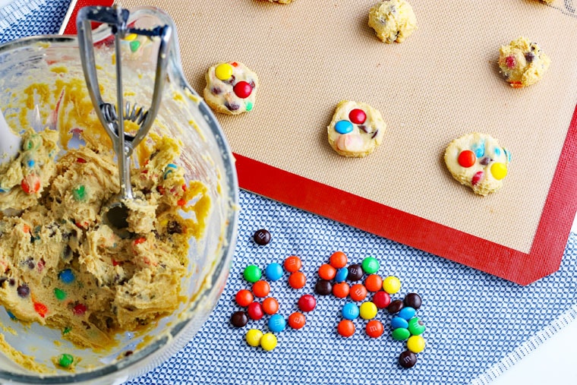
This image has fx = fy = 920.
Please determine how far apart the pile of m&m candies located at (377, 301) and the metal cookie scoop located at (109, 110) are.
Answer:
10.7 inches
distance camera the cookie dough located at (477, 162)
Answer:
27.6 inches
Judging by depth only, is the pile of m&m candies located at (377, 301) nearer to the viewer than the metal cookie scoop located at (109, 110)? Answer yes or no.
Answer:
no
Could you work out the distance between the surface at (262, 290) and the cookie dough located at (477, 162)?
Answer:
7.5 inches
